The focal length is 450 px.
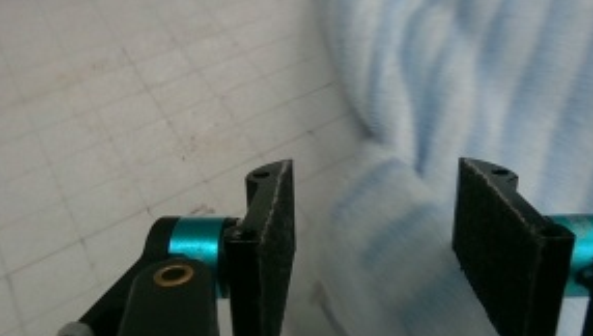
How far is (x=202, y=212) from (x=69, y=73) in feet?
0.327

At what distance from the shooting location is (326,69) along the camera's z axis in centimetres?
21.4

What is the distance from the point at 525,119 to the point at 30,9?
0.249 meters

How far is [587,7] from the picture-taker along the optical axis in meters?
0.250

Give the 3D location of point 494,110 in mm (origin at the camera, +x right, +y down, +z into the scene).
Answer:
(90, -26, 199)

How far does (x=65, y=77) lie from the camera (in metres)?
0.209

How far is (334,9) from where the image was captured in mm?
240

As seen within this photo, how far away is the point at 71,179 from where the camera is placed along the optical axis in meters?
0.175

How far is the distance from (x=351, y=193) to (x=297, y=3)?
0.127 meters

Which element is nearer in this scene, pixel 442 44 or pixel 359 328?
pixel 359 328

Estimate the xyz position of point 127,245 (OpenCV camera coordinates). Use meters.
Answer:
(-0.057, 0.027, 0.158)

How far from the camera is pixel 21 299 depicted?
0.147m

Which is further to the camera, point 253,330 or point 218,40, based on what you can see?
point 218,40

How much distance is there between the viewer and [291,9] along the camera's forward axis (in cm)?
24.3

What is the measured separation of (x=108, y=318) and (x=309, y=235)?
0.099 m

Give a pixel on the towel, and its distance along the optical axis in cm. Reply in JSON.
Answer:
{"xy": [513, 77], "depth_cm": 21.2}

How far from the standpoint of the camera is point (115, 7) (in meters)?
0.242
